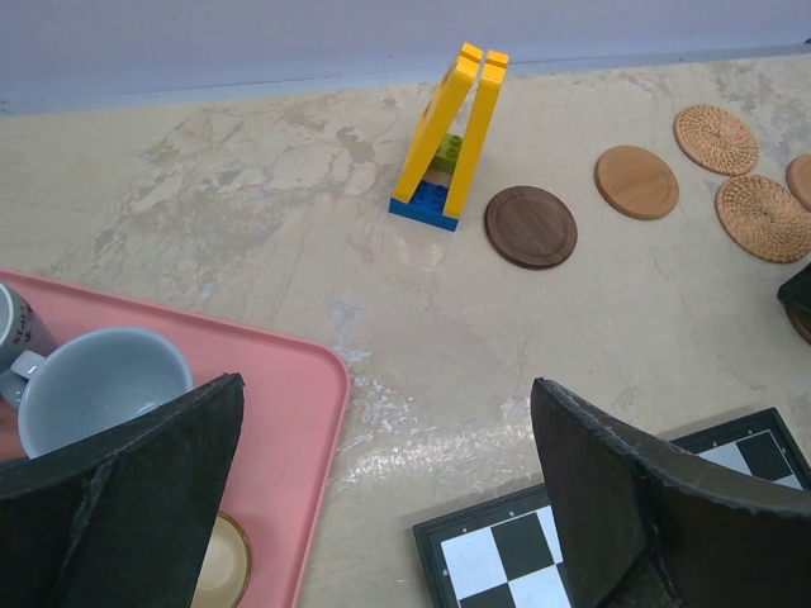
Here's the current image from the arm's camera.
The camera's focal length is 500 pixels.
The pale blue cup is at a depth of 30.1 centimetres.
With respect to the gripper tips, the lateral displacement of the pink tray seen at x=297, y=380 is 8.0 centimetres to the left.
I need to move sideways to line up with the pale blue cup, and the move is 17.5 centimetres to the left.
The distance between the lens and the pink tray is 37.8 centimetres.
